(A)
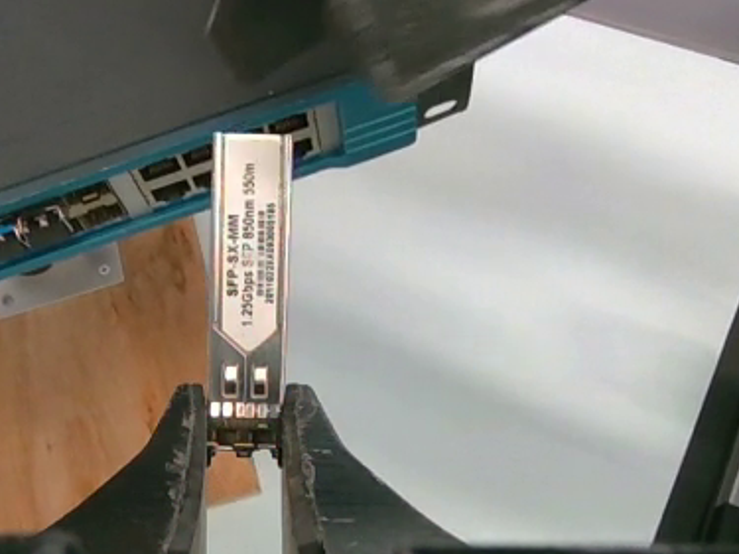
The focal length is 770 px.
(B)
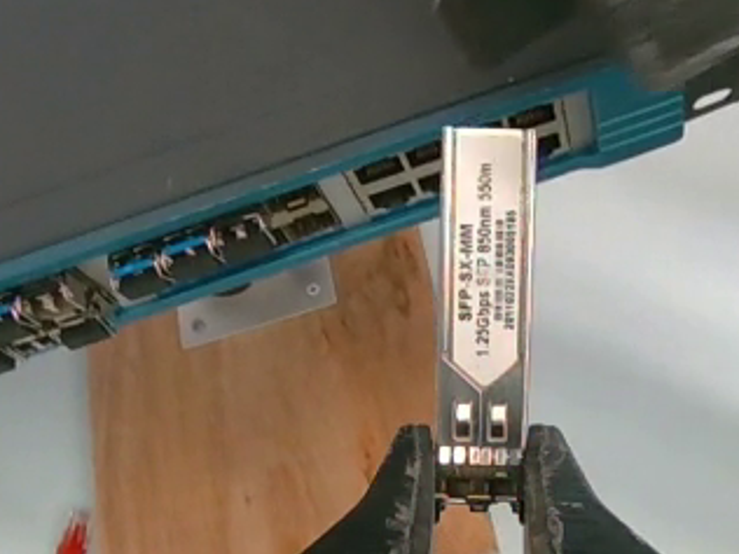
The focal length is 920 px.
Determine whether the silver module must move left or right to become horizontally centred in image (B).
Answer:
left
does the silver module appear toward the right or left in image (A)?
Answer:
left
